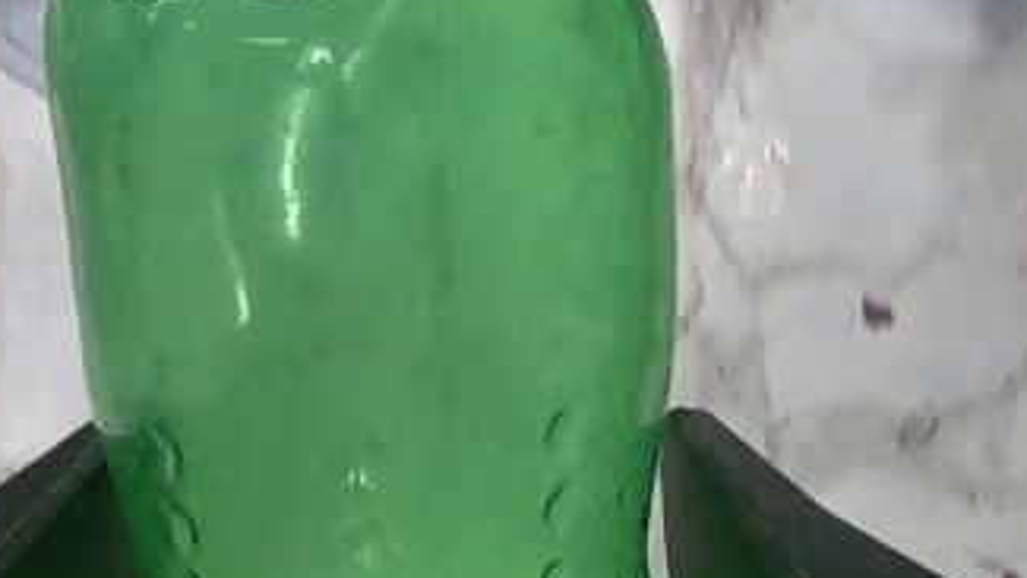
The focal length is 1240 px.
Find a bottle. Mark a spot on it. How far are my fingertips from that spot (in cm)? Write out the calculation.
Where the fingertips would meet: pixel (415, 438), depth ≈ 14.9 cm
Bottle: pixel (358, 58), depth ≈ 9.3 cm
Ahead = object depth - fingertip depth = 9.3 - 14.9 = -5.6 cm
Right of the fingertips ≈ -0.2 cm
Down from the fingertips ≈ -3.5 cm
Total distance = sqrt(ahead^2 + right^2 + down^2) = sqrt((-5.6)^2 + (-0.2)^2 + (-3.5)^2) = 6.6 cm
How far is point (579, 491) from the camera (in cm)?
10.5
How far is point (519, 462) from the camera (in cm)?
10.1
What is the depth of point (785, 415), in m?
0.343
